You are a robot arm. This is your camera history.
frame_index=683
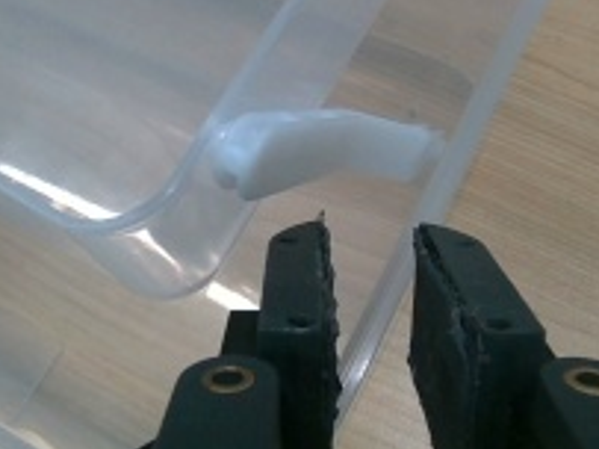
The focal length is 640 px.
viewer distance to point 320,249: 0.102 m
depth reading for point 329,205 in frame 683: 0.223 m
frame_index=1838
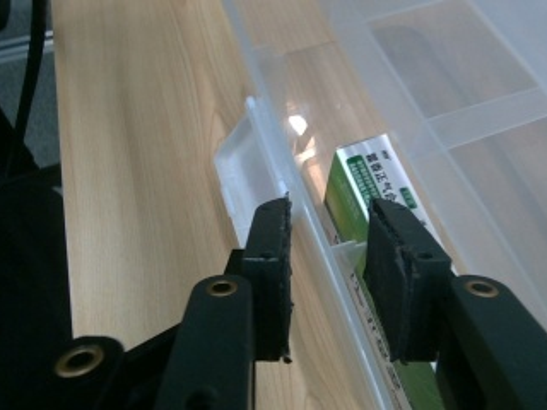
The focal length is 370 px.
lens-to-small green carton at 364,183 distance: 0.175 m
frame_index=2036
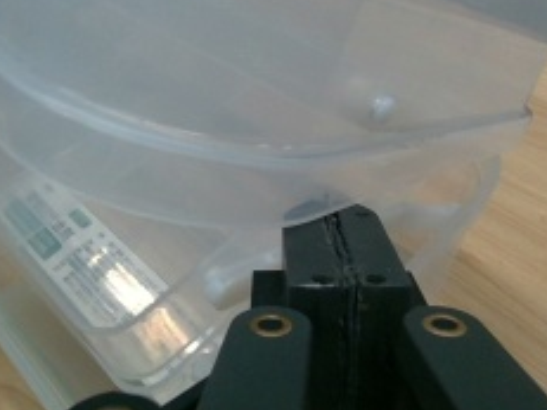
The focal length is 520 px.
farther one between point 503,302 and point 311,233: point 503,302
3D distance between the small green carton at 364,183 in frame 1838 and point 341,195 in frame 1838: 0.024 m
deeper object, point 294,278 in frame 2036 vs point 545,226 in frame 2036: point 545,226 in frame 2036
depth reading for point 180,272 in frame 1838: 0.258 m
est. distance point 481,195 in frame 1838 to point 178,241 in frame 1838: 0.225 m
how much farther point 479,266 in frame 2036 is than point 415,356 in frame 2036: 0.216 m
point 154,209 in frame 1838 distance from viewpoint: 0.280 m
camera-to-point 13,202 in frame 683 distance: 0.235 m
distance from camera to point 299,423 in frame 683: 0.079 m
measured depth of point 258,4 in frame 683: 0.265 m
